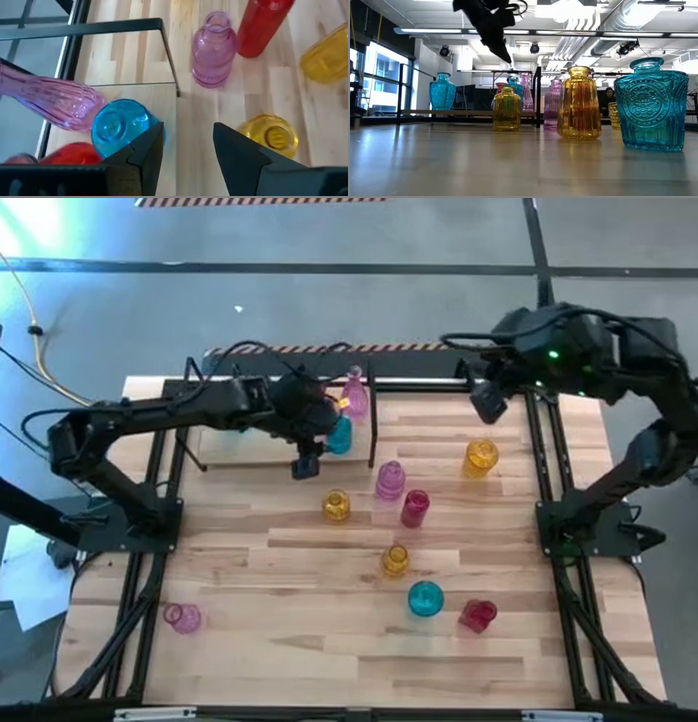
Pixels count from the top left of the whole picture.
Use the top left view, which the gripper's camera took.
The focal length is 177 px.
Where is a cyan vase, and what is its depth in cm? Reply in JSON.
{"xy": [120, 122], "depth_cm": 15.3}
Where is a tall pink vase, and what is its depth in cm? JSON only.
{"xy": [52, 98], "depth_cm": 19.0}
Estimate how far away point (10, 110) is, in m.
1.33
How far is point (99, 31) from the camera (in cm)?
14.3
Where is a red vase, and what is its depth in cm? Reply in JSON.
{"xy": [71, 154], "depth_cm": 20.2}
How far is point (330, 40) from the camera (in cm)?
23.2
